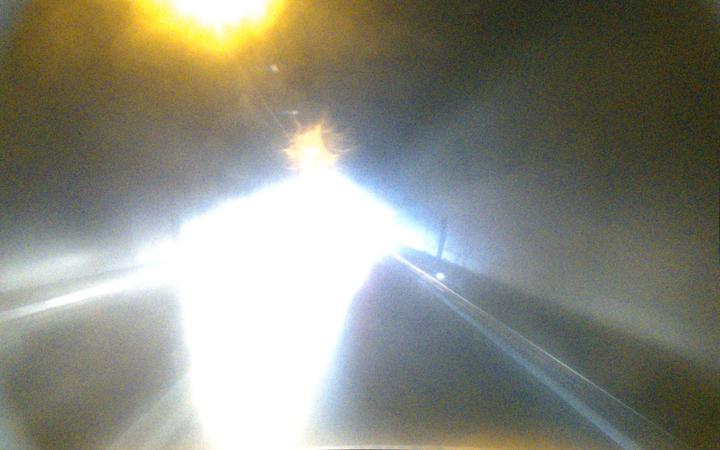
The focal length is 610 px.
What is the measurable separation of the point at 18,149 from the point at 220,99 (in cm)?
686

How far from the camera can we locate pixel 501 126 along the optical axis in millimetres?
13866

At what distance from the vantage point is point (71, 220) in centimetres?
1471

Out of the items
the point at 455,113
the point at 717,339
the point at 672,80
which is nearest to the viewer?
the point at 717,339

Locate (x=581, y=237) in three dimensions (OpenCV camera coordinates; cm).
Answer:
(349, 25, 981)

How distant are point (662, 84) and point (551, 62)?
3.26 m

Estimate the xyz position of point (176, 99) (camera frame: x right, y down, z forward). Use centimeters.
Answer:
(-530, -325, 1691)

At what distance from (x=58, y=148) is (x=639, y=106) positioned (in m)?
12.1

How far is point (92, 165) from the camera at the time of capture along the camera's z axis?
15.6 meters

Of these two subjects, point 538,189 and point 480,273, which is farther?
point 480,273

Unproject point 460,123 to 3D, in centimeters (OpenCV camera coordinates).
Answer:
(283, -279, 1820)

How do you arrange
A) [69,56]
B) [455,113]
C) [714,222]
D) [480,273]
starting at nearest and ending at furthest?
[714,222], [69,56], [480,273], [455,113]

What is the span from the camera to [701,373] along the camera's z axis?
5.86 meters

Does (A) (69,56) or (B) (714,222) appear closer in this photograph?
(B) (714,222)

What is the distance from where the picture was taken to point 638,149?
7826 millimetres

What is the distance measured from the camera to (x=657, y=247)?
7475mm

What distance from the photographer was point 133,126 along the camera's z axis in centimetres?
1774

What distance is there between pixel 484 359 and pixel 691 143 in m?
3.25

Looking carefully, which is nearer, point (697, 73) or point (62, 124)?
point (697, 73)

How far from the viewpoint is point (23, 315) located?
4.49 metres

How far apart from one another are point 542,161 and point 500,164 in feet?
11.8

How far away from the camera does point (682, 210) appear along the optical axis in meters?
6.86

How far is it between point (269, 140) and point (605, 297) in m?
20.7
